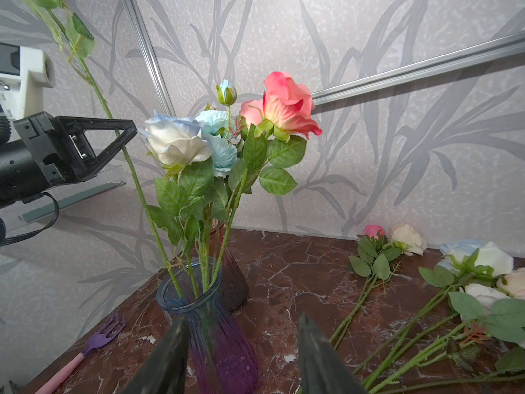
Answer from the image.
If a detector's box for the vase at (x=223, y=359) landed squarely on the thin green stem at (x=488, y=379), is the box displaced to the right or left of where it belongs?
[A] left [B] right
Answer: B
Suppose a check flags an error unless the thin green stem at (x=488, y=379) sits right of the gripper from the camera's view. Would the check pass?
[A] no [B] yes
Answer: B
